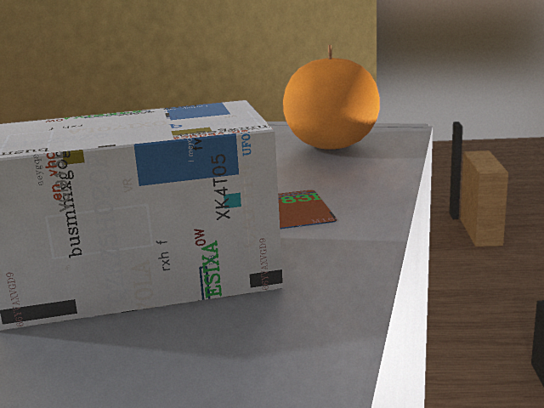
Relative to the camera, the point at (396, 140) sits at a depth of 21.0 in.
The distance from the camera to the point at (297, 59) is 191.4 in.
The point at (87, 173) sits 11.0 in from the camera.
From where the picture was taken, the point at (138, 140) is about 11.2 in away.
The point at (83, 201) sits 11.1 in from the camera.
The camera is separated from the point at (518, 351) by 99.0 in.
